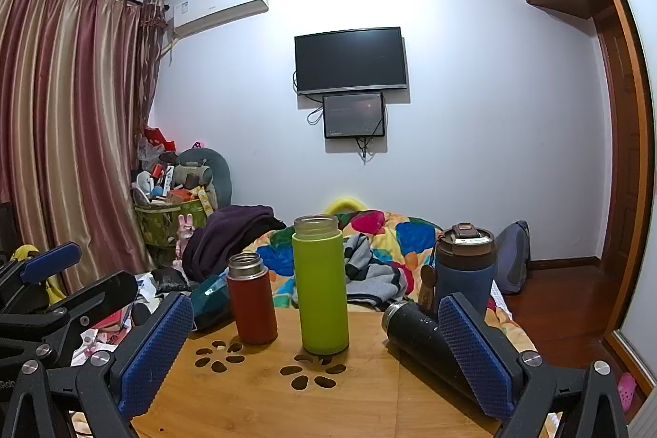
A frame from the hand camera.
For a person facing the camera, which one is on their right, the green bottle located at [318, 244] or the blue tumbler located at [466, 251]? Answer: The green bottle.
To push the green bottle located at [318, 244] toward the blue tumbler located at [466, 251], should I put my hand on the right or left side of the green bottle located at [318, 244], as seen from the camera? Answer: Left.
